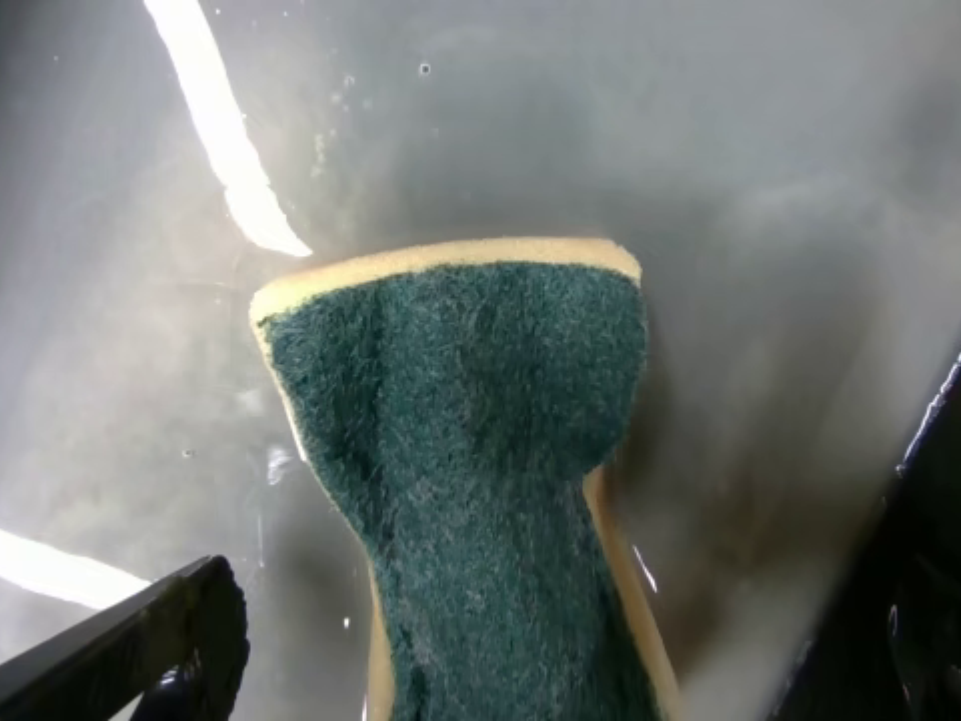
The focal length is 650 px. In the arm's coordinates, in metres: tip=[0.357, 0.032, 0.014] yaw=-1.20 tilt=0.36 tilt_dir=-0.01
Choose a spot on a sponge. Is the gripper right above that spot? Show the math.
Sponge: at (457, 349)
Where the gripper would land: (561, 591)
Gap right in the image ≈ -0.014 m
Gap up in the image ≈ 0.036 m
Image right, in the arm's axes = (cos(yaw), sin(yaw)) = (cos(-1.20), sin(-1.20)) = (0.362, -0.932)
Image up, in the arm's axes = (-sin(yaw), cos(yaw)) = (0.932, 0.362)
Move = gap right * image right + gap up * image up = -0.014 * (0.362, -0.932) + 0.036 * (0.932, 0.362) = (0.028, 0.026) m
Target = tip + move = (0.357, 0.032) + (0.028, 0.026) = (0.385, 0.058) m
Length of the move = sqrt(0.028^2 + 0.026^2) = 0.038 m
Lined up (within 0.02 m)? 0.038 >= 0.02, so no
